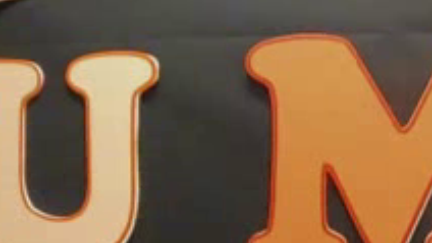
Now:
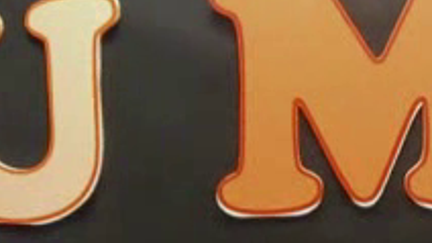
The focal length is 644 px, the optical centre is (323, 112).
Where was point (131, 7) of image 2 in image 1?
[169, 68]
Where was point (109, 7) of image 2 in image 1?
[148, 67]
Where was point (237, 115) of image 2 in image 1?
[269, 177]
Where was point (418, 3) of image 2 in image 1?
out of view
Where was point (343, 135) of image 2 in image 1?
[368, 200]
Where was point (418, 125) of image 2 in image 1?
out of view
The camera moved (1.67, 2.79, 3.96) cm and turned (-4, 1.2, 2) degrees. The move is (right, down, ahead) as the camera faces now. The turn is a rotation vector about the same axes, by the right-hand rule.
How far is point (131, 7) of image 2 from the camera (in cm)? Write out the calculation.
Same point in image 1: (169, 68)
Lens distortion: too large to triangulate
Depth ≈ 67.4 cm
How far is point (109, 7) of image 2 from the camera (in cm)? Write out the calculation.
Same point in image 1: (148, 67)
Lens distortion: too large to triangulate
Depth ≈ 67.2 cm
